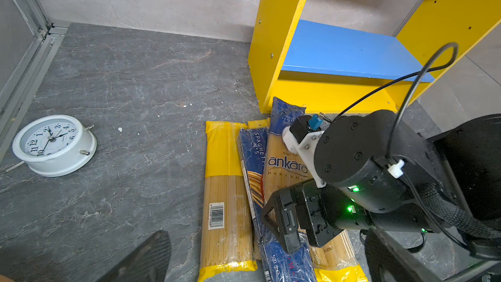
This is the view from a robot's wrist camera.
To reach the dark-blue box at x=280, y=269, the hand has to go right.
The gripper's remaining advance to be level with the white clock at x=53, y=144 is 8.3 inches.
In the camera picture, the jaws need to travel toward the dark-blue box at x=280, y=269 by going down.
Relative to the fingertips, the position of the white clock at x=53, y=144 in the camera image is higher.
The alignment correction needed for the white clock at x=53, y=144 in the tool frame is 13.0 inches left and 2.9 inches down.
